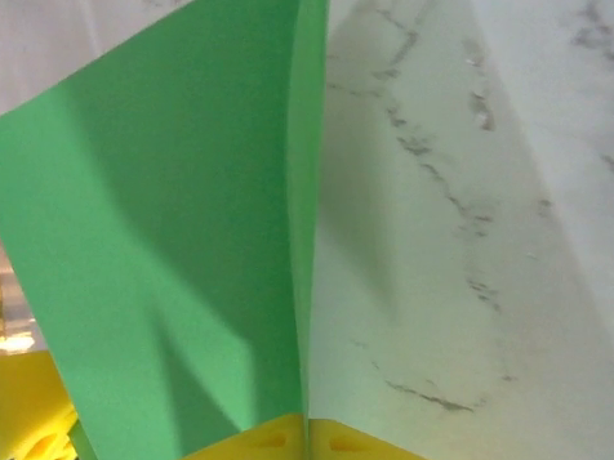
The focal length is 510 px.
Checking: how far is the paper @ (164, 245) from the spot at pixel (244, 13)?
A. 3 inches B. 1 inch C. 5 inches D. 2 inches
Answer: D.
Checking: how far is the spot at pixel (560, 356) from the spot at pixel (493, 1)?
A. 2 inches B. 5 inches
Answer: A.
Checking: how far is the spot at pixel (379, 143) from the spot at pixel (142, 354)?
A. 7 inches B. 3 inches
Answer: B.
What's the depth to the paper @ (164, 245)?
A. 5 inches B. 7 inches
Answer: A.
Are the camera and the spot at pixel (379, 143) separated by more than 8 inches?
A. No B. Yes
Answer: A.
